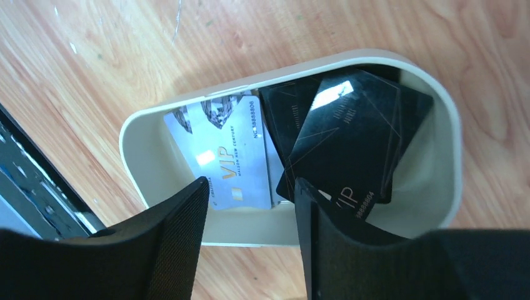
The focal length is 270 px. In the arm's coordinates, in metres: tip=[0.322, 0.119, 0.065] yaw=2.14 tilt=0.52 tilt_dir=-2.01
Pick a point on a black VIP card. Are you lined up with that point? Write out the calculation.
Black VIP card: pixel (354, 139)
Where the gripper would land: (269, 156)
Error right in the picture ≈ 0.051 m
Error up in the picture ≈ 0.026 m
Picture right, in the arm's axes = (cos(yaw), sin(yaw)) = (cos(2.14), sin(2.14)) = (-0.539, 0.842)
Picture up, in the arm's axes = (-sin(yaw), cos(yaw)) = (-0.842, -0.539)
Move = error right * picture right + error up * picture up = 0.051 * (-0.539, 0.842) + 0.026 * (-0.842, -0.539) = (-0.049, 0.029) m
Target = tip + move = (0.322, 0.119) + (-0.049, 0.029) = (0.273, 0.148) m
Length of the move = sqrt((-0.049)^2 + 0.029^2) = 0.057 m
Lined up (within 0.02 m)? 0.057 >= 0.02, so no
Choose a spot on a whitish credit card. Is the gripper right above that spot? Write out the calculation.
Whitish credit card: pixel (215, 126)
Where the gripper would land: (269, 156)
Error right in the picture ≈ -0.038 m
Error up in the picture ≈ 0.017 m
Picture right, in the arm's axes = (cos(yaw), sin(yaw)) = (cos(2.14), sin(2.14)) = (-0.539, 0.842)
Picture up, in the arm's axes = (-sin(yaw), cos(yaw)) = (-0.842, -0.539)
Move = error right * picture right + error up * picture up = -0.038 * (-0.539, 0.842) + 0.017 * (-0.842, -0.539) = (0.006, -0.041) m
Target = tip + move = (0.322, 0.119) + (0.006, -0.041) = (0.328, 0.078) m
Length of the move = sqrt(0.006^2 + (-0.041)^2) = 0.041 m
Lined up (within 0.02 m)? 0.041 >= 0.02, so no
